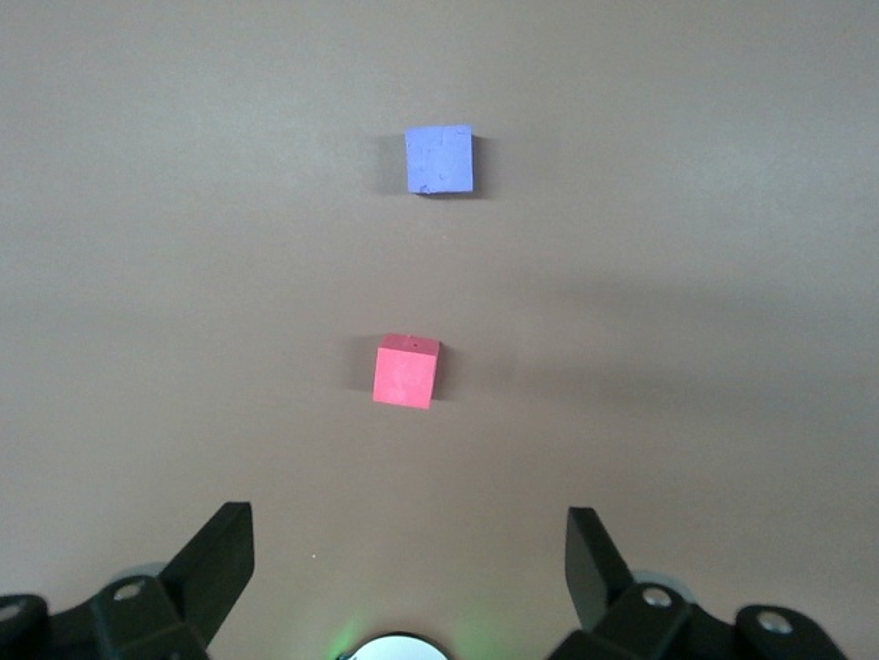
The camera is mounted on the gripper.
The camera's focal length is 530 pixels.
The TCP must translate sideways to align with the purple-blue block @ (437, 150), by 0.4 centimetres to the right.
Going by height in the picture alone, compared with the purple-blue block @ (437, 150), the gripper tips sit lower.
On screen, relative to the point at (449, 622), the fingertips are higher.
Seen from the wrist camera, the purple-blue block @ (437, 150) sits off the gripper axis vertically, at 20.4 centimetres up.
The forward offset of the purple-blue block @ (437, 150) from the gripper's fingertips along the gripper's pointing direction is 34.9 centimetres.
